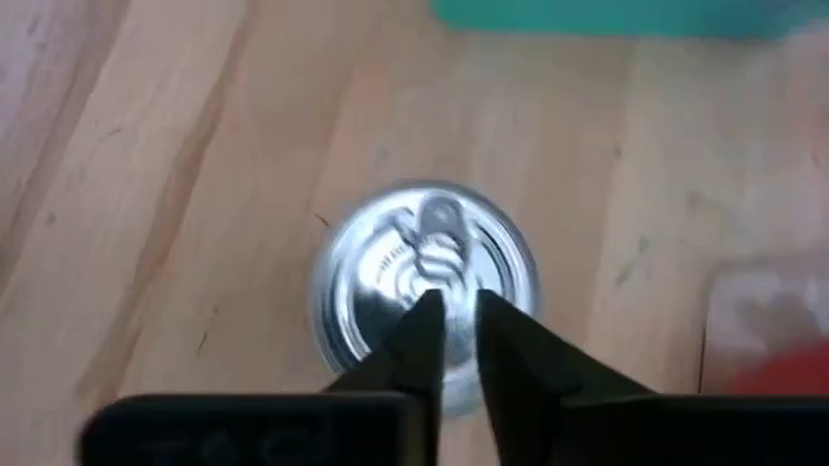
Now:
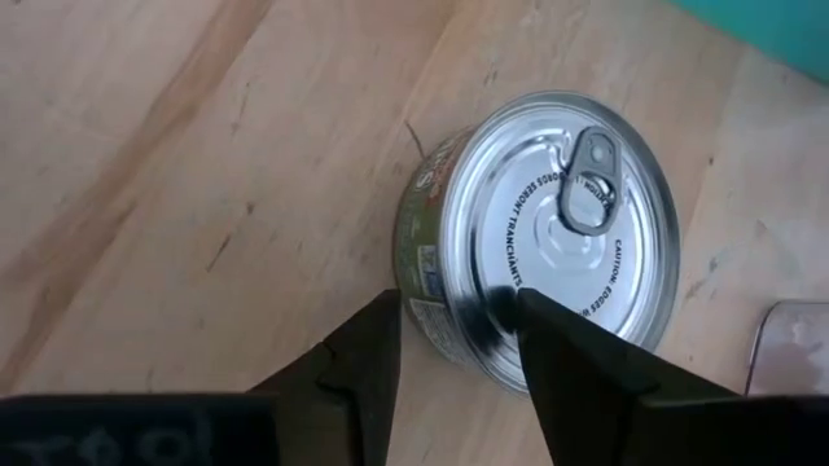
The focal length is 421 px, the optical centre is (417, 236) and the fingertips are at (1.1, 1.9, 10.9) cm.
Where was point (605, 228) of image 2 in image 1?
[464, 266]
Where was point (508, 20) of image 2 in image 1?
[387, 104]
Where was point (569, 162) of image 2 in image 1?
[416, 231]
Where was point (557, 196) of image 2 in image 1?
[414, 258]
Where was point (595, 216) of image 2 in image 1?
[455, 259]
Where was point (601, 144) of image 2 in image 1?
[443, 208]
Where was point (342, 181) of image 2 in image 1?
[277, 272]
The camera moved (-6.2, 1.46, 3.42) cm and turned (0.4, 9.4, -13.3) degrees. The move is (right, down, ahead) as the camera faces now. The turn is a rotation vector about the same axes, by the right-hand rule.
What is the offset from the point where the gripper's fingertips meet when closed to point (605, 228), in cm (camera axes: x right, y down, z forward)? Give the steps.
Match in image 1: (464, 266)
Lens distortion: small
With the camera's turn undone = (464, 266) rotated by (-0.4, -9.4, 13.3) degrees = (387, 271)
Shift in x = 387 − 605 = -218 px
Pixels from centre = 387 − 417 = -30 px
Depth = (focal length × move right − pixels from centre × move ahead) / shift = (421 × (-6.2) − (-30) × 3.42) / (-218) = (-2610.2 − (-102.6)) / (-218) = -2507.6 / (-218) = 11.5 cm
Right of the camera = (x − centre x) × depth / focal length = (605 − 417) × 11.5 / 421 = 5.1 cm
Down from the camera = (y − centre y) × depth / focal length = (228 − 236) × 11.5 / 421 = -0.2 cm
Offset = (right, down, depth) − fingertips = (5.1, -0.2, 11.5) − (1.1, 1.9, 10.9) = (4.0, -2.1, 0.6) cm
Between the fingers? maybe
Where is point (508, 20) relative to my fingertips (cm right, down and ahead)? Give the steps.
Match in image 1: (387, 104)
Lens distortion: small
With the camera's turn undone = (387, 104) rotated by (-0.4, -9.4, 13.3) degrees = (349, 93)
Shift in x = 349 − 508 = -159 px
Pixels from centre = 349 − 417 = -68 px
Depth = (focal length × move right − pixels from centre × move ahead) / shift = (421 × (-6.2) − (-68) × 3.42) / (-159) = (-2610.2 − (-232.56)) / (-159) = -2377.64 / (-159) = 15.0 cm
Right of the camera = (x − centre x) × depth / focal length = (508 − 417) × 15.0 / 421 = 3.2 cm
Down from the camera = (y − centre y) × depth / focal length = (20 − 236) × 15.0 / 421 = -7.7 cm
Offset = (right, down, depth) − fingertips = (3.2, -7.7, 15.0) − (1.1, 1.9, 10.9) = (2.1, -9.6, 4.1) cm
Between the fingers? no
